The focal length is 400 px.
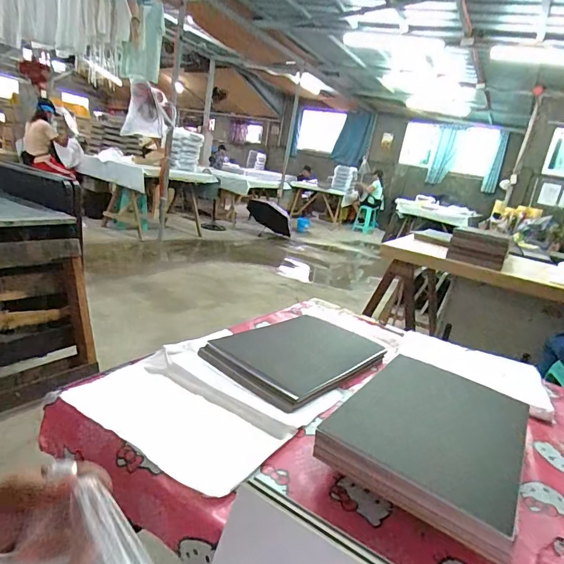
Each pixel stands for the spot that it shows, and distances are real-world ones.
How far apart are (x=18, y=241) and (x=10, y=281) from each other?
181mm

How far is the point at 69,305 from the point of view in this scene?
1.818 meters

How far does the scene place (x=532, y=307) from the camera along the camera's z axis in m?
1.846

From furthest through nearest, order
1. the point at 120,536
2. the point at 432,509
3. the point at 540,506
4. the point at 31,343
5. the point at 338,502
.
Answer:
the point at 31,343
the point at 540,506
the point at 338,502
the point at 432,509
the point at 120,536

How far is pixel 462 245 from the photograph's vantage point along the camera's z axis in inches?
75.94

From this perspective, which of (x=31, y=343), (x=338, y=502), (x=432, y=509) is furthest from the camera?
(x=31, y=343)

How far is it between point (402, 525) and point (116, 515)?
1.330 feet

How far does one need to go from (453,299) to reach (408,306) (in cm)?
68.8

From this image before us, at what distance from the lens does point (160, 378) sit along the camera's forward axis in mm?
741

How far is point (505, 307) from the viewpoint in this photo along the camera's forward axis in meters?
1.946

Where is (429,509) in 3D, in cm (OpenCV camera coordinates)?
(18.0, 27.9, 49.5)

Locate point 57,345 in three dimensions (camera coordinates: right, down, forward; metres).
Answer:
(-1.011, 0.286, 1.818)

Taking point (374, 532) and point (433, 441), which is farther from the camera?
point (433, 441)

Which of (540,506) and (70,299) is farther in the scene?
(70,299)

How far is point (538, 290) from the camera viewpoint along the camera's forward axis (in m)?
1.788

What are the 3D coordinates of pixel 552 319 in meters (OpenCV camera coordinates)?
(1.198, 0.165, 1.793)

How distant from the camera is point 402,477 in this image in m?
0.510

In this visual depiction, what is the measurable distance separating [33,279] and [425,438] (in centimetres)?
173.5

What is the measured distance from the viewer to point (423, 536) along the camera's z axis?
514mm

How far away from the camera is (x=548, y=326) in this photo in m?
1.813

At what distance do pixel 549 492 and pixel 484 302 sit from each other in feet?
5.032

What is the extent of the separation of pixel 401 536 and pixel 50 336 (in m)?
1.749
